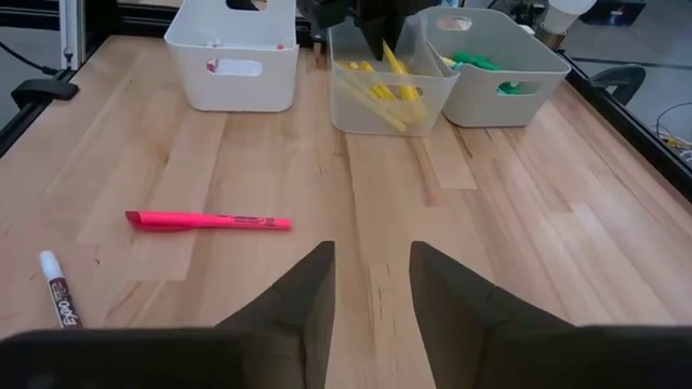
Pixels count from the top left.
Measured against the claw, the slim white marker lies left.
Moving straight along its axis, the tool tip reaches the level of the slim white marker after ten centimetres.
